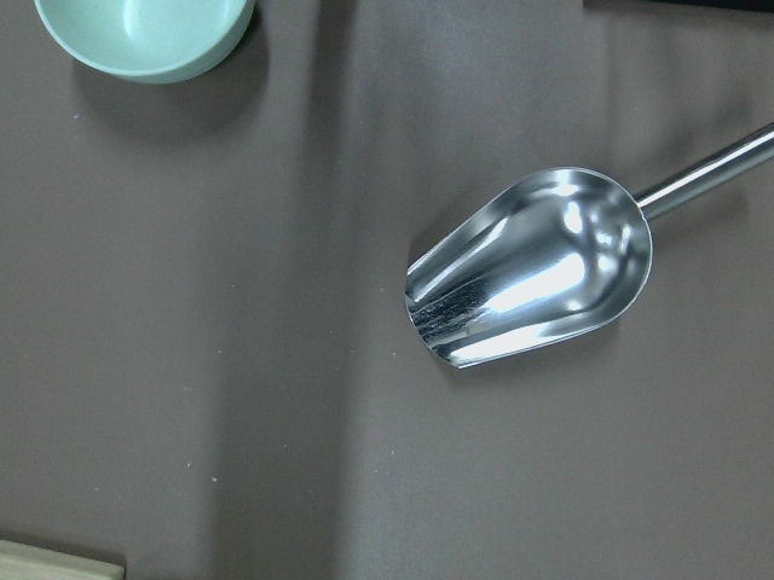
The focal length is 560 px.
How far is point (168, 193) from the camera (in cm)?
37.5
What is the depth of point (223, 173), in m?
0.374
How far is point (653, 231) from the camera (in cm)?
35.9
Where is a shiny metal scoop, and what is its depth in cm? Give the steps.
Location: (527, 265)
Endpoints: (573, 166), (622, 313)
Size in pixels = √((622 - 573)² + (313 - 166)²) = 155 px
Real size ≈ 9.0 cm
Distance from the camera = focal length × real size / size in pixels = 560 × 9.0 / 155 = 32.5 cm
